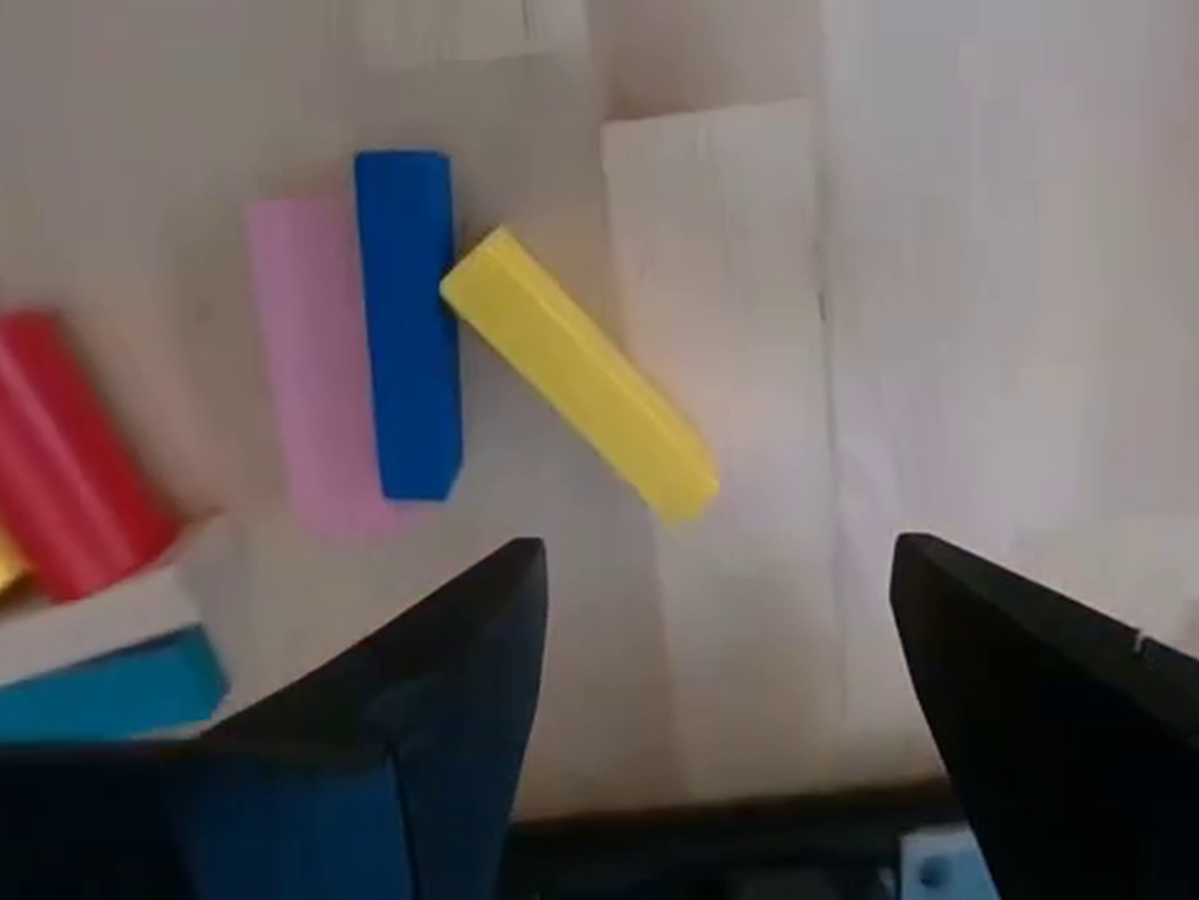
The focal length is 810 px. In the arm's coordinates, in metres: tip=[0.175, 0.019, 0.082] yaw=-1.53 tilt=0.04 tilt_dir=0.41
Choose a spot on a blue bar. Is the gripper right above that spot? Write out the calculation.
Blue bar: pixel (408, 318)
Spot straight below the gripper: (691, 436)
Gap right in the image ~ -0.058 m
Gap up in the image ~ 0.024 m
Image right, in the arm's axes = (cos(yaw), sin(yaw)) = (cos(-1.53), sin(-1.53)) = (0.041, -0.999)
Image up, in the arm's axes = (-sin(yaw), cos(yaw)) = (0.999, 0.041)
Move = gap right * image right + gap up * image up = -0.058 * (0.041, -0.999) + 0.024 * (0.999, 0.041) = (0.022, 0.059) m
New position = tip + move = (0.175, 0.019) + (0.022, 0.059) = (0.197, 0.078) m
Distance to move = sqrt(0.022**2 + 0.059**2) = 0.063 m
Lined up (within 0.02 m)? 0.063 >= 0.02, so no
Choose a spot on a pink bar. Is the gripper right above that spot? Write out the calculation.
Pink bar: pixel (303, 368)
Spot straight below the gripper: (691, 436)
Gap right in the image ~ -0.087 m
Gap up in the image ~ 0.012 m
Image right, in the arm's axes = (cos(yaw), sin(yaw)) = (cos(-1.53), sin(-1.53)) = (0.041, -0.999)
Image up, in the arm's axes = (-sin(yaw), cos(yaw)) = (0.999, 0.041)
Move = gap right * image right + gap up * image up = -0.087 * (0.041, -0.999) + 0.012 * (0.999, 0.041) = (0.008, 0.087) m
New position = tip + move = (0.175, 0.019) + (0.008, 0.087) = (0.183, 0.106) m
Distance to move = sqrt(0.008**2 + 0.087**2) = 0.087 m
Lined up (within 0.02 m)? 0.087 >= 0.02, so no
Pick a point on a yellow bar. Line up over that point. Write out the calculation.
Yellow bar: pixel (578, 371)
Spot straight below the gripper: (691, 436)
Gap right in the image ~ -0.023 m
Gap up in the image ~ 0.015 m
Image right, in the arm's axes = (cos(yaw), sin(yaw)) = (cos(-1.53), sin(-1.53)) = (0.041, -0.999)
Image up, in the arm's axes = (-sin(yaw), cos(yaw)) = (0.999, 0.041)
Move = gap right * image right + gap up * image up = -0.023 * (0.041, -0.999) + 0.015 * (0.999, 0.041) = (0.014, 0.024) m
New position = tip + move = (0.175, 0.019) + (0.014, 0.024) = (0.189, 0.043) m
Distance to move = sqrt(0.014**2 + 0.024**2) = 0.028 m
Lined up already (within 0.02 m)? 0.028 >= 0.02, so no
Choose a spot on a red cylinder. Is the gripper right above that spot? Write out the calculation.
Red cylinder: pixel (33, 451)
Spot straight below the gripper: (691, 436)
Gap right in the image ~ -0.139 m
Gap up in the image ~ -0.003 m
Image right, in the arm's axes = (cos(yaw), sin(yaw)) = (cos(-1.53), sin(-1.53)) = (0.041, -0.999)
Image up, in the arm's axes = (-sin(yaw), cos(yaw)) = (0.999, 0.041)
Move = gap right * image right + gap up * image up = -0.139 * (0.041, -0.999) + (-0.003) * (0.999, 0.041) = (-0.009, 0.139) m
New position = tip + move = (0.175, 0.019) + (-0.009, 0.139) = (0.166, 0.158) m
Distance to move = sqrt((-0.009)**2 + 0.139**2) = 0.139 m
Lined up (within 0.02 m)? 0.139 >= 0.02, so no
